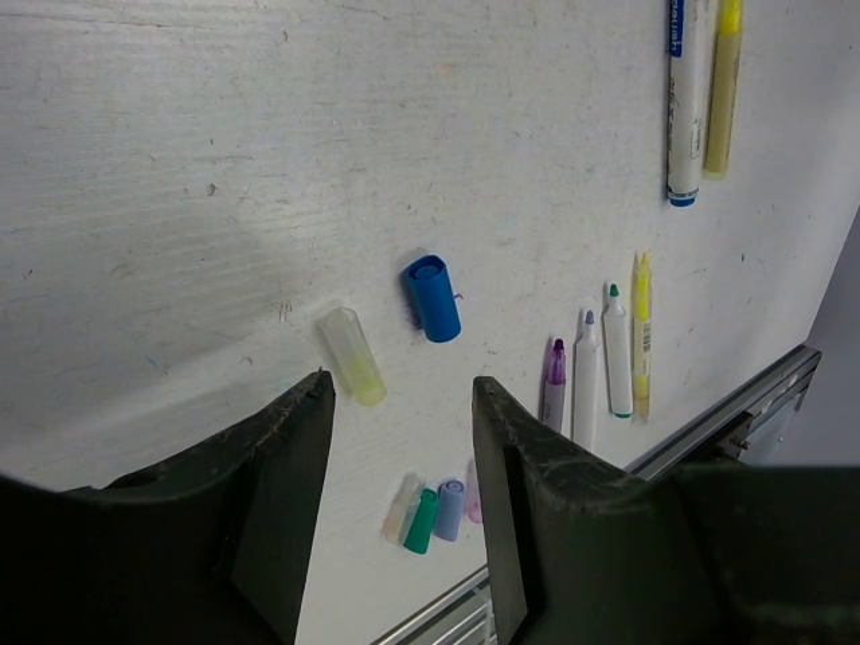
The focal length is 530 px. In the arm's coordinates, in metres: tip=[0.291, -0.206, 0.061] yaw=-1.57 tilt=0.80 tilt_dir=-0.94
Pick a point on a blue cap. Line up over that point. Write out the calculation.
Blue cap: pixel (427, 278)
Going straight down, the gripper lands at: (319, 332)
Error right in the image: about 0.039 m
Error up in the image: about 0.013 m
Image right, in the arm's axes = (cos(yaw), sin(yaw)) = (cos(-1.57), sin(-1.57)) = (0.001, -1.000)
Image up, in the arm's axes = (-sin(yaw), cos(yaw)) = (1.000, 0.001)
Move = error right * image right + error up * image up = 0.039 * (0.001, -1.000) + 0.013 * (1.000, 0.001) = (0.013, -0.039) m
Target = tip + move = (0.291, -0.206) + (0.013, -0.039) = (0.304, -0.245) m
Length of the move = sqrt(0.013^2 + (-0.039)^2) = 0.041 m
Already lined up (within 0.02 m)? 0.041 >= 0.02, so no
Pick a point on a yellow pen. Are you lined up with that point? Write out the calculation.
Yellow pen: pixel (642, 269)
Going straight down, the gripper lands at: (319, 332)
Error right in the image: about 0.205 m
Error up in the image: about -0.021 m, after correcting for the viewing angle (in raw pixels, the point is above the landing spot)
Image right, in the arm's axes = (cos(yaw), sin(yaw)) = (cos(-1.57), sin(-1.57)) = (0.001, -1.000)
Image up, in the arm's axes = (-sin(yaw), cos(yaw)) = (1.000, 0.001)
Move = error right * image right + error up * image up = 0.205 * (0.001, -1.000) + (-0.021) * (1.000, 0.001) = (-0.021, -0.205) m
Target = tip + move = (0.291, -0.206) + (-0.021, -0.205) = (0.270, -0.411) m
Length of the move = sqrt((-0.021)^2 + (-0.205)^2) = 0.206 m
Lined up (within 0.02 m)? 0.206 >= 0.02, so no
